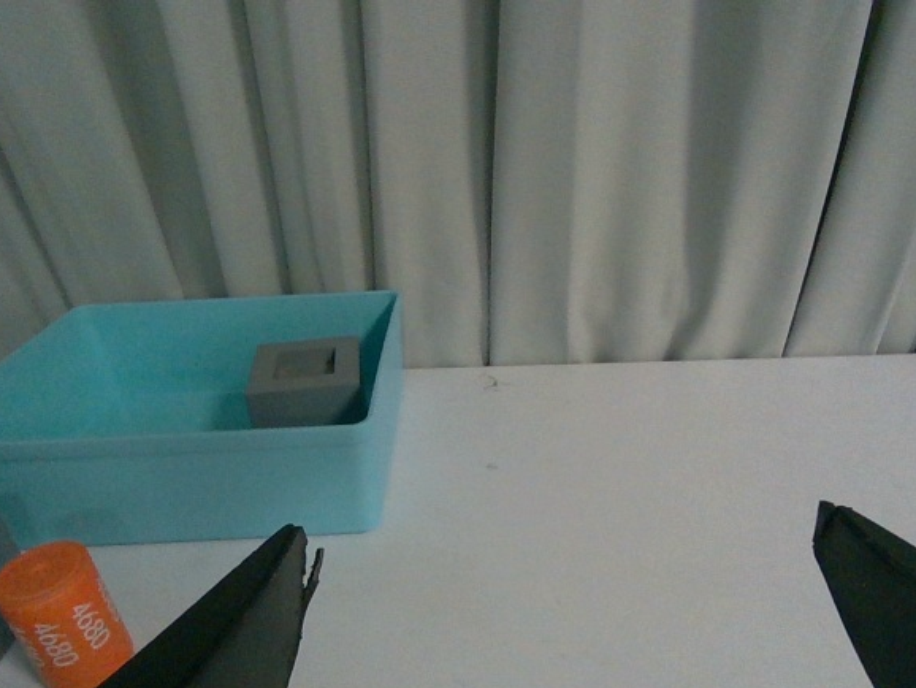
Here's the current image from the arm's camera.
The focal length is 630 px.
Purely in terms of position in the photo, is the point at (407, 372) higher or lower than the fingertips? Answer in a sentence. The point at (407, 372) is higher in the photo.
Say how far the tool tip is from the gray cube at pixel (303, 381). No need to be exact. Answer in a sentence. That's about 0.43 m.
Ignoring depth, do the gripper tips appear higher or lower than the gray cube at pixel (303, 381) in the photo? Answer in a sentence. The gripper tips are lower in the photo.
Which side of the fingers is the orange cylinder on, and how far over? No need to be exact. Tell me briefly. 0.24 m left.
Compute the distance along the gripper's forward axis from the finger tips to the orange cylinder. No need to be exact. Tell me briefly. Something like 0.15 m.
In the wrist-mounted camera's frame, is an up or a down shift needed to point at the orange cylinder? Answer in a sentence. The answer is down.
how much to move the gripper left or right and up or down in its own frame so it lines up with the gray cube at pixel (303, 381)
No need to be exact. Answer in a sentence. Move 0.15 m left and 0.18 m down.
